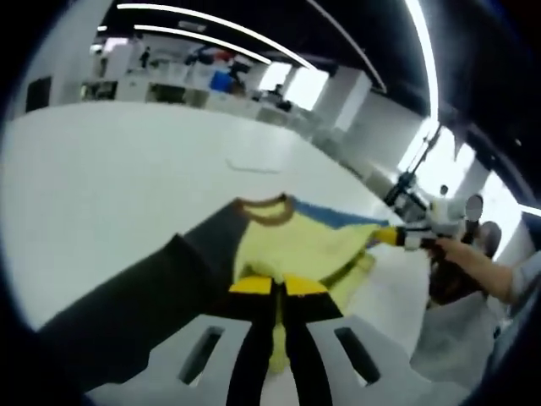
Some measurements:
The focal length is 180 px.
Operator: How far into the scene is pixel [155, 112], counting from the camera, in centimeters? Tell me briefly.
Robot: Pixel [155, 112] is at a depth of 54.0 cm.
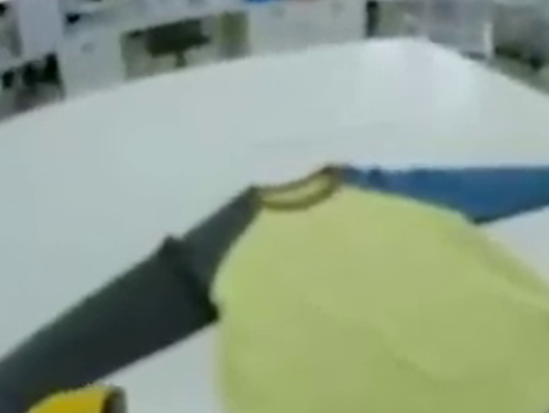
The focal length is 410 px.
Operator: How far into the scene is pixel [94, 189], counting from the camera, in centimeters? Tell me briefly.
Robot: Pixel [94, 189] is at a depth of 65.4 cm.
